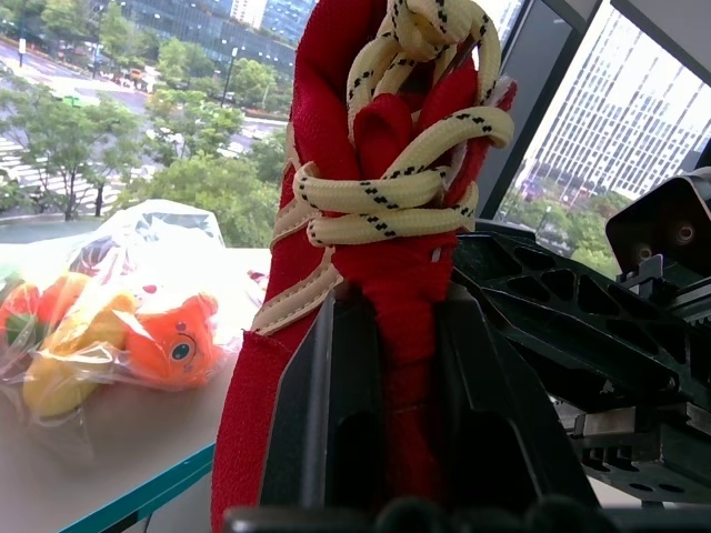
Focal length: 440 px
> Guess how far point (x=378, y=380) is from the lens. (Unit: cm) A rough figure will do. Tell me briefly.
In this image, the depth of point (x=378, y=380) is roughly 6 cm.
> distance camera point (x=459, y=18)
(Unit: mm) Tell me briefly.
From the viewpoint of this photo, point (x=459, y=18) is 78 mm away.
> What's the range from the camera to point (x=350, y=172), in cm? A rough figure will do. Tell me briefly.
From the lens, point (x=350, y=172) is about 8 cm away.
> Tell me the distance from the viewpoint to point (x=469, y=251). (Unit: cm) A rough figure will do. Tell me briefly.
The camera sees point (x=469, y=251) at a depth of 10 cm.
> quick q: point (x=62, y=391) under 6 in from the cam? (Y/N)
N
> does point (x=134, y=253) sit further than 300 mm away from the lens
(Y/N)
Y
